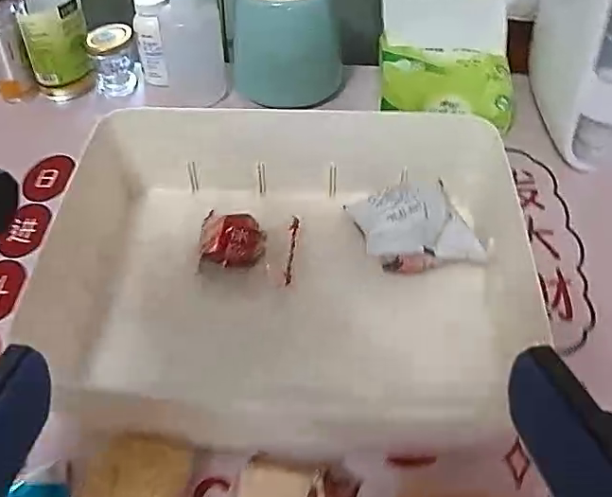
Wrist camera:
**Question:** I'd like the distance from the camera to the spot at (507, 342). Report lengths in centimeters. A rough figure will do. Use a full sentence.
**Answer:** From where the picture was taken, the spot at (507, 342) is about 36 cm away.

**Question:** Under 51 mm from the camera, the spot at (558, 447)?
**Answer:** No.

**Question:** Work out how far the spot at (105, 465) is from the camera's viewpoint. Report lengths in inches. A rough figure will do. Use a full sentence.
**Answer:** Seen from the camera, the spot at (105, 465) lies at a depth of 12 in.

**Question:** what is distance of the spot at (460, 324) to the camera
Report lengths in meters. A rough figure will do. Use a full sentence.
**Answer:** The spot at (460, 324) sits 0.41 m from the camera.

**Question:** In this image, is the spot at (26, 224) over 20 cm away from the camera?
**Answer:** Yes.

